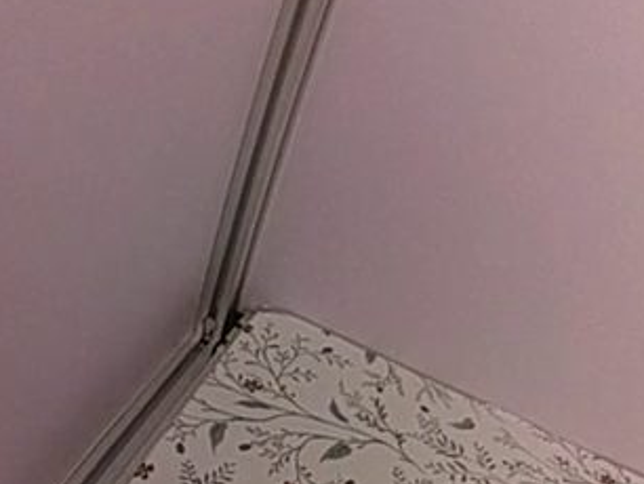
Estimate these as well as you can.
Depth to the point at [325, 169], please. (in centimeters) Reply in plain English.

The point at [325, 169] appears at a camera distance of 61 centimeters.

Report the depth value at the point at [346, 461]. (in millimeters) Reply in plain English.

The point at [346, 461] sits 541 millimeters from the camera.

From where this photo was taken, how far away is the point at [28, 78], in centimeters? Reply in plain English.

The z-distance from the camera to the point at [28, 78] is 28 centimeters.

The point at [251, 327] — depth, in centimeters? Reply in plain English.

The point at [251, 327] is at a depth of 65 centimeters.

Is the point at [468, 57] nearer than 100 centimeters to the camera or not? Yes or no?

Yes.

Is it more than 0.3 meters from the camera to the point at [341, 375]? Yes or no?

Yes.

